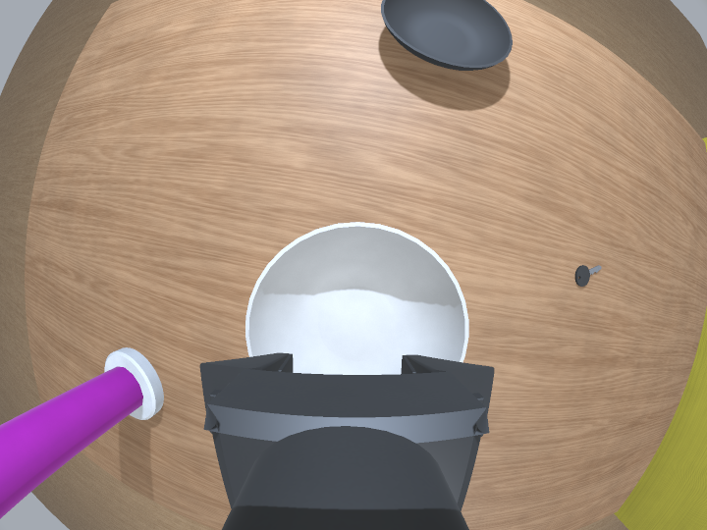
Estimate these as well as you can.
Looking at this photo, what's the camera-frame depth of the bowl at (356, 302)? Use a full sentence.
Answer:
Relative to the camera, the bowl at (356, 302) sits at a depth of 0.241 m.
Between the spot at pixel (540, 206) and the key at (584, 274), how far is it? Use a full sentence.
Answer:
Measured in 3D, the distance from the key at (584, 274) to the spot at pixel (540, 206) is 0.094 m.
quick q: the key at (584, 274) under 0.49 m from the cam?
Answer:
yes
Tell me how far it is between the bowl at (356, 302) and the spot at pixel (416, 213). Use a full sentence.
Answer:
The distance of the bowl at (356, 302) from the spot at pixel (416, 213) is about 0.094 m.
